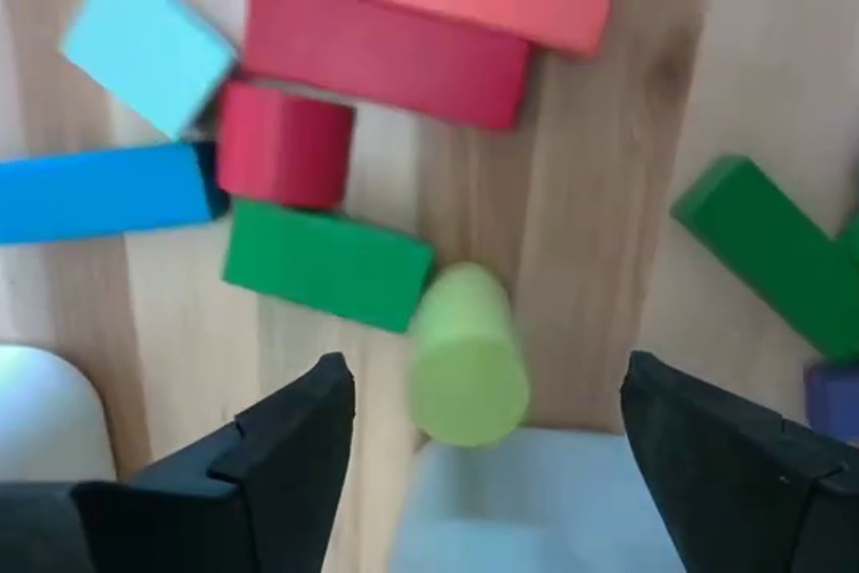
Would a left-to-right scan of this photo reach the yellow-green cylinder located at column 468, row 366 before the small blue block located at column 61, row 198?
Answer: no
With y pointing up, when moving the mouse from the yellow-green cylinder located at column 468, row 366 to the green bar located at column 737, row 212, is the vertical offset negative or positive?
Answer: positive
Which way should the small blue block located at column 61, row 198 slide to get closer to the centre of the photo, right or left?
Answer: right
Turn the picture a full 360 degrees. Is the yellow-green cylinder located at column 468, row 366 now to the left or right of the green bar located at column 737, row 212?
Answer: left
